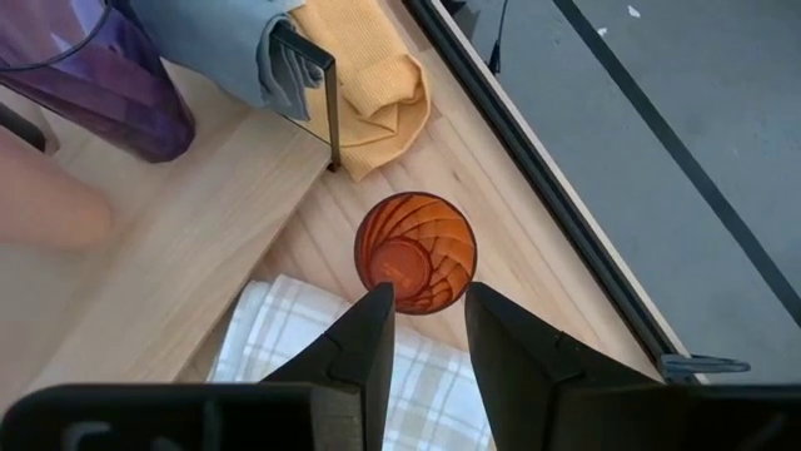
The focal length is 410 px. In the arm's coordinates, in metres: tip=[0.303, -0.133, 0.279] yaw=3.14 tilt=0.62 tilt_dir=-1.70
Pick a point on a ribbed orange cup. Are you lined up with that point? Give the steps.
Ribbed orange cup: pixel (416, 238)
Spot straight below the gripper: (383, 321)
Offset right in the picture ≈ 0.032 m
Offset up in the picture ≈ 0.080 m
Picture right, in the arm's axes = (cos(yaw), sin(yaw)) = (cos(3.14), sin(3.14)) = (-1.000, 0.002)
Picture up, in the arm's axes = (-sin(yaw), cos(yaw)) = (-0.002, -1.000)
Move = offset right × picture right + offset up × picture up = 0.032 × (-1.000, 0.002) + 0.080 × (-0.002, -1.000) = (-0.032, -0.080) m
New position = tip + move = (0.303, -0.133) + (-0.032, -0.080) = (0.271, -0.213) m
Length of the move = √((-0.032)² + (-0.080)²) = 0.086 m
Lined up (within 0.02 m)? 0.086 ≥ 0.02, so no
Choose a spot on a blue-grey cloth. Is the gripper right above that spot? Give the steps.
Blue-grey cloth: pixel (209, 33)
Spot straight below the gripper: (383, 321)
Offset right in the picture ≈ -0.119 m
Offset up in the picture ≈ 0.172 m
Picture right, in the arm's axes = (cos(yaw), sin(yaw)) = (cos(3.14), sin(3.14)) = (-1.000, 0.002)
Picture up, in the arm's axes = (-sin(yaw), cos(yaw)) = (-0.002, -1.000)
Move = offset right × picture right + offset up × picture up = -0.119 × (-1.000, 0.002) + 0.172 × (-0.002, -1.000) = (0.119, -0.172) m
New position = tip + move = (0.303, -0.133) + (0.119, -0.172) = (0.422, -0.305) m
Length of the move = √(0.119² + (-0.172)²) = 0.209 m
Lined up (within 0.02 m)? 0.209 ≥ 0.02, so no
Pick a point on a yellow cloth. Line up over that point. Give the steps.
Yellow cloth: pixel (384, 99)
Spot straight below the gripper: (383, 321)
Offset right in the picture ≈ -0.001 m
Offset up in the picture ≈ 0.215 m
Picture right, in the arm's axes = (cos(yaw), sin(yaw)) = (cos(3.14), sin(3.14)) = (-1.000, 0.002)
Picture up, in the arm's axes = (-sin(yaw), cos(yaw)) = (-0.002, -1.000)
Move = offset right × picture right + offset up × picture up = -0.001 × (-1.000, 0.002) + 0.215 × (-0.002, -1.000) = (0.001, -0.215) m
New position = tip + move = (0.303, -0.133) + (0.001, -0.215) = (0.304, -0.348) m
Length of the move = √(0.001² + (-0.215)²) = 0.215 m
Already lined up (within 0.02 m)? 0.215 ≥ 0.02, so no
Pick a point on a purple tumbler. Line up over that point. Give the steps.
Purple tumbler: pixel (79, 54)
Spot straight below the gripper: (383, 321)
Offset right in the picture ≈ -0.170 m
Offset up in the picture ≈ 0.131 m
Picture right, in the arm's axes = (cos(yaw), sin(yaw)) = (cos(3.14), sin(3.14)) = (-1.000, 0.002)
Picture up, in the arm's axes = (-sin(yaw), cos(yaw)) = (-0.002, -1.000)
Move = offset right × picture right + offset up × picture up = -0.170 × (-1.000, 0.002) + 0.131 × (-0.002, -1.000) = (0.170, -0.131) m
New position = tip + move = (0.303, -0.133) + (0.170, -0.131) = (0.473, -0.264) m
Length of the move = √(0.170² + (-0.131)²) = 0.215 m
Already lined up (within 0.02 m)? 0.215 ≥ 0.02, so no
